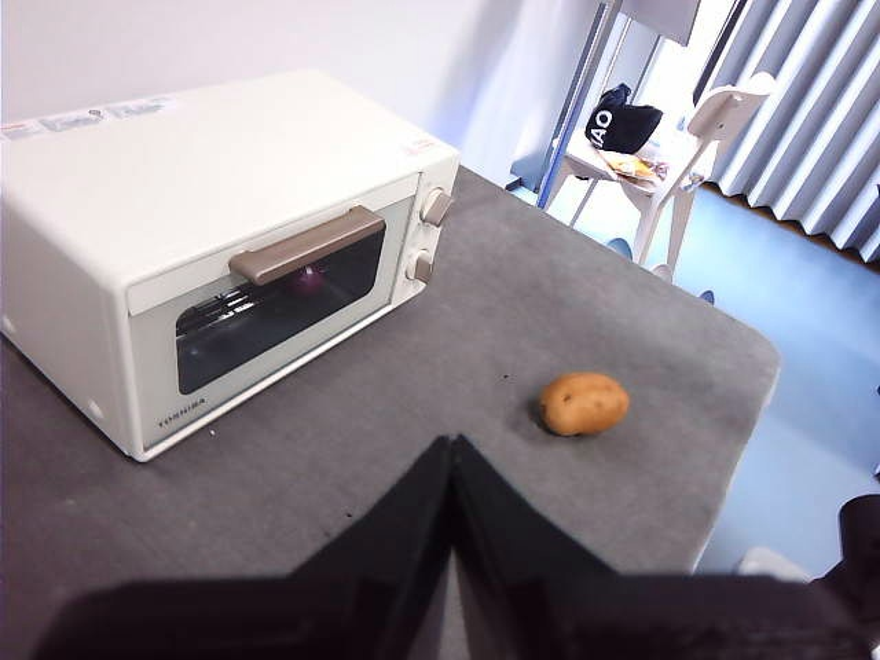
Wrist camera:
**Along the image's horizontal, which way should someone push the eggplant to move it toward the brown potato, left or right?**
Right

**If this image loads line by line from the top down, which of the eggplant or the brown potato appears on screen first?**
The eggplant

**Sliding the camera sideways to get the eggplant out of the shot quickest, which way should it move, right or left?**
Right

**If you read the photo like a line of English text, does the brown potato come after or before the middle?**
After

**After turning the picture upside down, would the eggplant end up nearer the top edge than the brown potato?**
No

